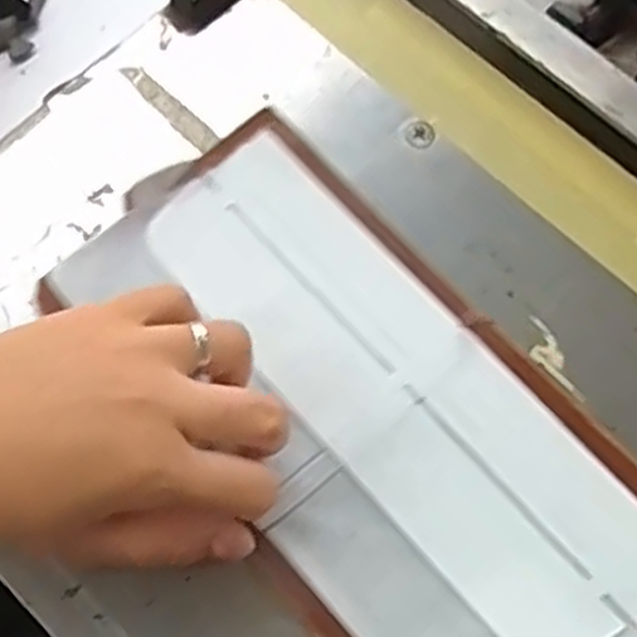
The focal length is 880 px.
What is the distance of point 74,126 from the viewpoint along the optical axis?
1.143 ft

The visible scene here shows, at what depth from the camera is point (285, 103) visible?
370mm

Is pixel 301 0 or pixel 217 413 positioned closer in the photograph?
pixel 217 413

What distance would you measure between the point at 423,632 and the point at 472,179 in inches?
6.92

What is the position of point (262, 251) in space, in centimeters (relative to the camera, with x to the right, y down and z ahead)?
(-2.3, -2.6, 34.5)

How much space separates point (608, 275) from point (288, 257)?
0.399 feet

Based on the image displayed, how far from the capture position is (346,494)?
318 millimetres

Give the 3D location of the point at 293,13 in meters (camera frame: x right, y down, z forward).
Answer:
(-0.012, -0.129, 0.386)

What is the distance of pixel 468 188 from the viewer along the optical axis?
371mm

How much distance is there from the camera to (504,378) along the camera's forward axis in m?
0.34

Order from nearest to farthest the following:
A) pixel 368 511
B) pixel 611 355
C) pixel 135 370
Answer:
pixel 135 370
pixel 368 511
pixel 611 355

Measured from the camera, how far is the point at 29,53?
51.0 cm

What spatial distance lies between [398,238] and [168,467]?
14.6cm

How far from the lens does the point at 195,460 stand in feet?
0.84

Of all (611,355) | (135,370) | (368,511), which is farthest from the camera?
(611,355)

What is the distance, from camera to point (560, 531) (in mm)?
326

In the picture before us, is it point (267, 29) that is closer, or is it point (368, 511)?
point (368, 511)

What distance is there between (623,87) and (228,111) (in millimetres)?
159

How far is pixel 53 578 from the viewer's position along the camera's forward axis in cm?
28.7

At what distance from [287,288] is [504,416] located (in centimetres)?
9.0

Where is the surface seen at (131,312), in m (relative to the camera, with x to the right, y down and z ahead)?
(-0.061, -0.002, 0.281)

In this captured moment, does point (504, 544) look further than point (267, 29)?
No

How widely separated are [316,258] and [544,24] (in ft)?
0.46
